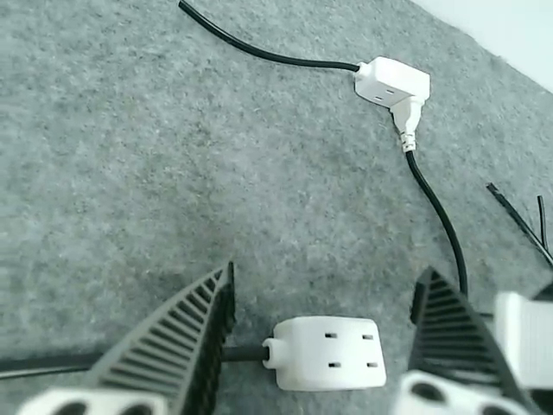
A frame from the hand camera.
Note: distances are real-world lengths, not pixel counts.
| Euclidean distance pixel (117, 261) to pixel (292, 274) | 0.084 m |
| depth of the white outlet socket at (325, 353) | 0.166 m |
| estimated depth of pixel (363, 60) | 0.316 m |
| closer to camera (pixel (247, 388) vs pixel (349, 250)) | Pixel (247, 388) |
| larger camera distance pixel (117, 261) or pixel (259, 70) | Pixel (259, 70) |
